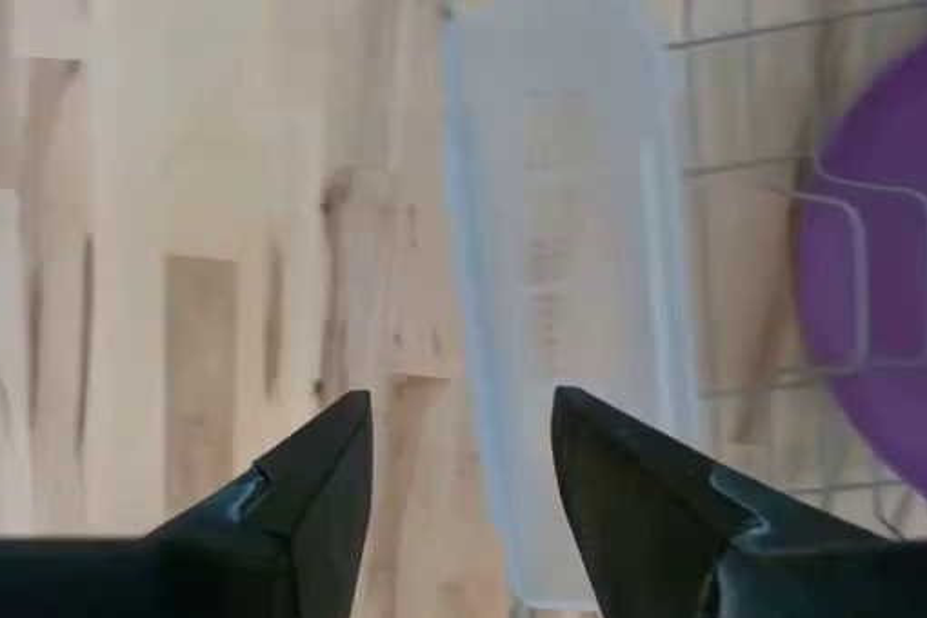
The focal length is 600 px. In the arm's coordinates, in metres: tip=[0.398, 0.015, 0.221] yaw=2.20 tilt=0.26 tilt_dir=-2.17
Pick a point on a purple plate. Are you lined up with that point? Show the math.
Purple plate: at (900, 311)
Spot straight below the gripper: (464, 315)
Gap right in the picture ≈ 0.199 m
Gap up in the picture ≈ 0.008 m
Picture right, in the arm's axes = (cos(yaw), sin(yaw)) = (cos(2.20), sin(2.20)) = (-0.589, 0.808)
Picture up, in the arm's axes = (-sin(yaw), cos(yaw)) = (-0.808, -0.589)
Move = gap right × picture right + gap up × picture up = 0.199 × (-0.589, 0.808) + 0.008 × (-0.808, -0.589) = (-0.124, 0.156) m
Target = tip + move = (0.398, 0.015) + (-0.124, 0.156) = (0.274, 0.171) m
Distance to move = √((-0.124)² + 0.156²) = 0.199 m
Lined up (within 0.02 m)? 0.199 ≥ 0.02, so no
